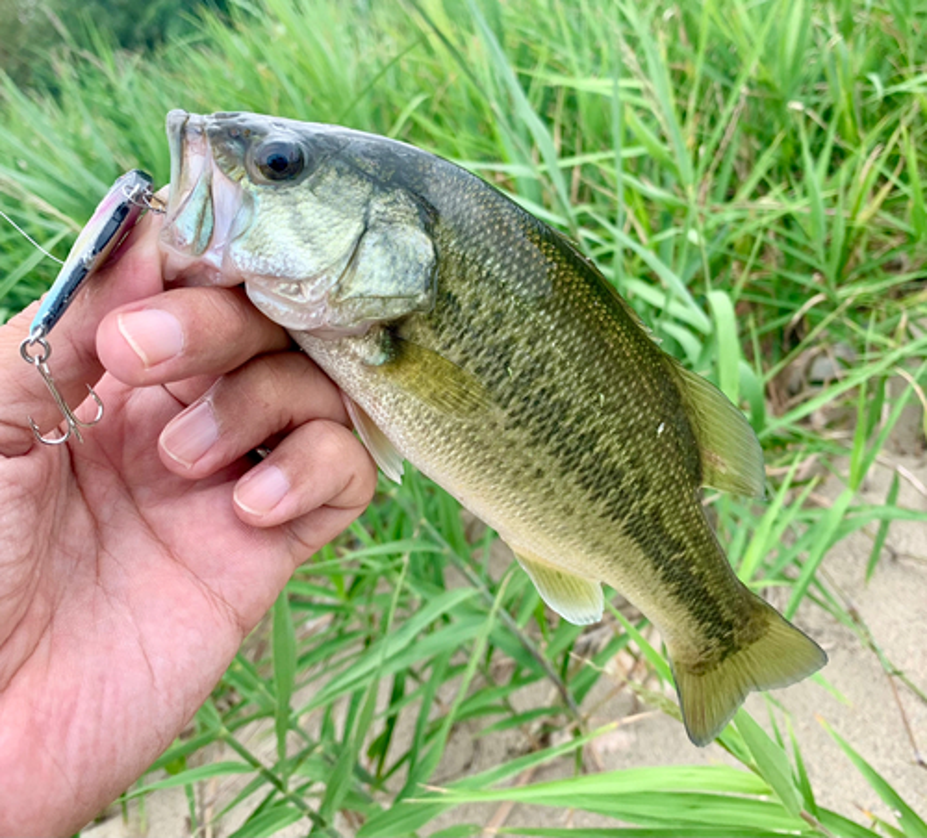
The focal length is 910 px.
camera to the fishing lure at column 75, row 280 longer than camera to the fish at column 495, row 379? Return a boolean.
false

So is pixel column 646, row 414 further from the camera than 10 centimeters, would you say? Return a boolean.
true

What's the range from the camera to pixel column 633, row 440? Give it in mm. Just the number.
213

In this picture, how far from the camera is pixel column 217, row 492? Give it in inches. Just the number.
8.6

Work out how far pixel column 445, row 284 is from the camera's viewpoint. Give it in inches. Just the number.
7.9

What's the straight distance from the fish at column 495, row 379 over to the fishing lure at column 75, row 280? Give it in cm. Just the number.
8.8

